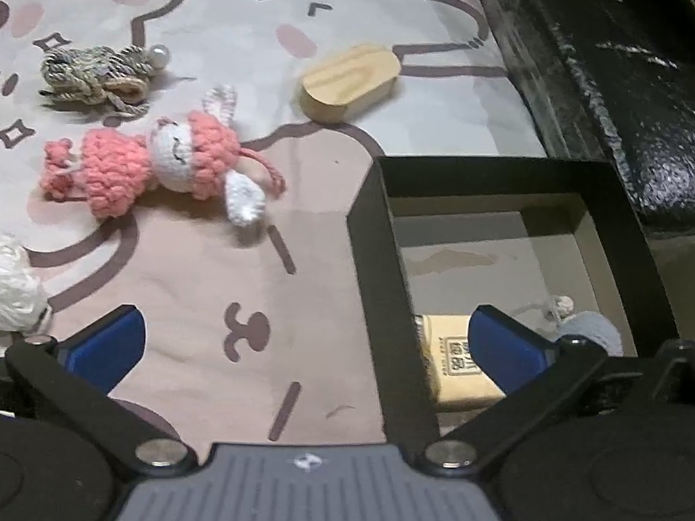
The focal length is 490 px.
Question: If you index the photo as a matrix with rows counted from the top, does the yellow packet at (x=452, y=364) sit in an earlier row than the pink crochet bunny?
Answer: no

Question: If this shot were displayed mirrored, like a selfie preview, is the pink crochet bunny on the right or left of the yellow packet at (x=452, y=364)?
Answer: right

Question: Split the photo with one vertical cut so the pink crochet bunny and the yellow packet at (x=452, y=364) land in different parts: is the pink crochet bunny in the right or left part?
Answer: left

